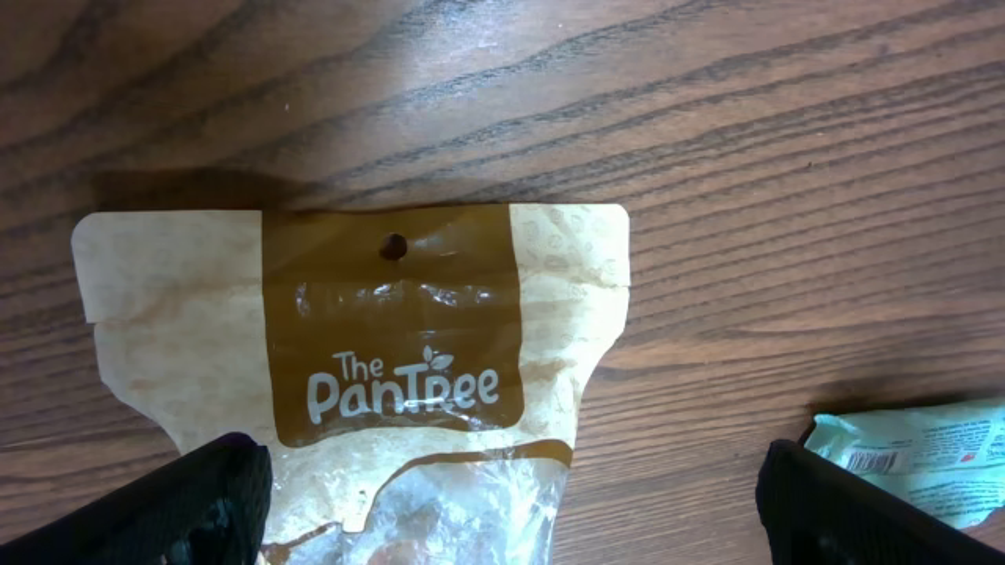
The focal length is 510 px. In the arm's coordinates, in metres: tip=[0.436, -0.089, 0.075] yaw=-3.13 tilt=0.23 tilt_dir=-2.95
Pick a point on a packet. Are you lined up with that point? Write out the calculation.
Packet: at (388, 338)
Going straight down, the gripper lands at: (458, 329)
Error right in the picture ≈ -0.019 m
Error up in the picture ≈ 0.000 m
Picture right, in the arm's axes = (cos(yaw), sin(yaw)) = (cos(-3.13), sin(-3.13)) = (-1.000, -0.012)
Picture up, in the arm's axes = (-sin(yaw), cos(yaw)) = (0.012, -1.000)
Move = error right · picture right + error up · picture up = -0.019 · (-1.000, -0.012) + 0.000 · (0.012, -1.000) = (0.019, 0.000) m
Target = tip + move = (0.436, -0.089) + (0.019, 0.000) = (0.455, -0.089) m
Length of the move = √(0.019² + 0.000²) = 0.019 m
Lined up (within 0.02 m)? 0.019 < 0.02, so yes
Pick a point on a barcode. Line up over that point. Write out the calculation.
Barcode: at (867, 462)
Going straight down, the gripper lands at: (458, 329)
Error right in the picture ≈ 0.190 m
Error up in the picture ≈ -0.098 m
Picture right, in the arm's axes = (cos(yaw), sin(yaw)) = (cos(-3.13), sin(-3.13)) = (-1.000, -0.012)
Picture up, in the arm's axes = (-sin(yaw), cos(yaw)) = (0.012, -1.000)
Move = error right · picture right + error up · picture up = 0.190 · (-1.000, -0.012) + (-0.098) · (0.012, -1.000) = (-0.191, 0.096) m
Target = tip + move = (0.436, -0.089) + (-0.191, 0.096) = (0.245, 0.007) m
Length of the move = √((-0.191)² + 0.096²) = 0.214 m
Lined up before moving (within 0.02 m)? 0.214 ≥ 0.02, so no
